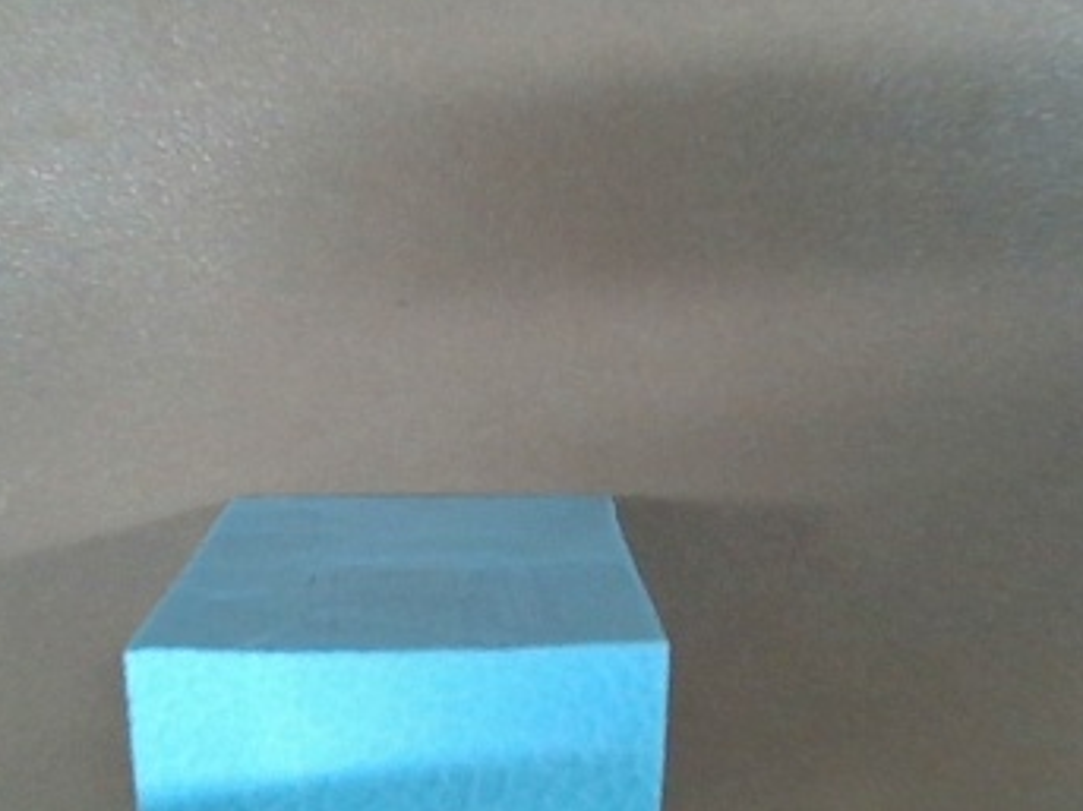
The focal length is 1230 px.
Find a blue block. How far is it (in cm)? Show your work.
Position in the image: (396, 787)
Endpoints: (137, 798), (661, 798)
Apparent span = 661 − 137 = 524 px
True span ≈ 5.7 cm
Depth = focal length × true span / apparent span = 1230 × 5.7 / 524 = 13.4 cm
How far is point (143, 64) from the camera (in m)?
0.172
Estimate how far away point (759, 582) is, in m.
0.195
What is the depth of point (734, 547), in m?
0.193
